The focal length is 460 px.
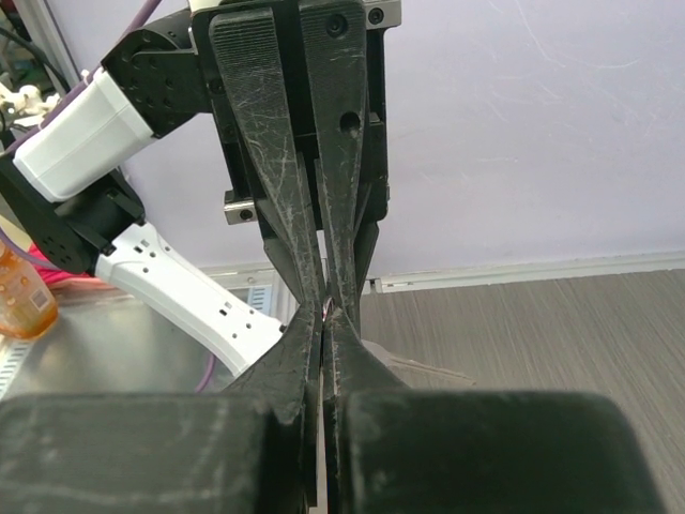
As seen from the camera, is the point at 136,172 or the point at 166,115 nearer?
the point at 166,115

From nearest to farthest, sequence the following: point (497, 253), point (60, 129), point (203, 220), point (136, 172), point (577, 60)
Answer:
point (60, 129), point (577, 60), point (136, 172), point (203, 220), point (497, 253)

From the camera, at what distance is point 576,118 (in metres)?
0.665

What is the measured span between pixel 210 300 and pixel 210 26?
0.352 metres

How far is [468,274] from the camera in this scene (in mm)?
803

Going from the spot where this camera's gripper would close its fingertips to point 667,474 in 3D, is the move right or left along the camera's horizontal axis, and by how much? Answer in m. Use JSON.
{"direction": "right", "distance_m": 0.357}

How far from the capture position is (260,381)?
8.6 cm

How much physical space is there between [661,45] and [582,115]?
0.117m

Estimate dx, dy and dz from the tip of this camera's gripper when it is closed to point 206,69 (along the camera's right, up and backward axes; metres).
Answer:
(-0.044, 0.088, -0.019)

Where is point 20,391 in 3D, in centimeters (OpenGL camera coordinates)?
(-46.3, -19.4, -64.8)

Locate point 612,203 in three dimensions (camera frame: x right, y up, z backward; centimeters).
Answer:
(44.2, 8.6, -76.2)

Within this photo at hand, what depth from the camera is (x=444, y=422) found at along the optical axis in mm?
34

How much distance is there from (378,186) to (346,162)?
49 millimetres

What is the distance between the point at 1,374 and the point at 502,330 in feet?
2.433

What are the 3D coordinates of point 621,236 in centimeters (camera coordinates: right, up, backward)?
(48.1, 3.6, -80.4)

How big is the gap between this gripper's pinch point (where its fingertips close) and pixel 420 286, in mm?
629

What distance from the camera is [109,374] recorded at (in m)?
0.661

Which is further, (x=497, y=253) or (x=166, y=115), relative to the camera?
(x=497, y=253)

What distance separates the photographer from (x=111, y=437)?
0.032 metres

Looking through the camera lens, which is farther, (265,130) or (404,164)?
(404,164)

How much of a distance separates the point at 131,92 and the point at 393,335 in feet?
1.598

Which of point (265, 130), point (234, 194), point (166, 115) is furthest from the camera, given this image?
point (166, 115)

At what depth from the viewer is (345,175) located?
0.538ft

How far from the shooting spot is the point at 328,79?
16.2 cm

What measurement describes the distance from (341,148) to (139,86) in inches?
7.32

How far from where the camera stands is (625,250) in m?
0.825

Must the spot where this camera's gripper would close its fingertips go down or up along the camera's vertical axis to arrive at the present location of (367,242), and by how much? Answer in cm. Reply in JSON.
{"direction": "up", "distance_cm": 2.6}
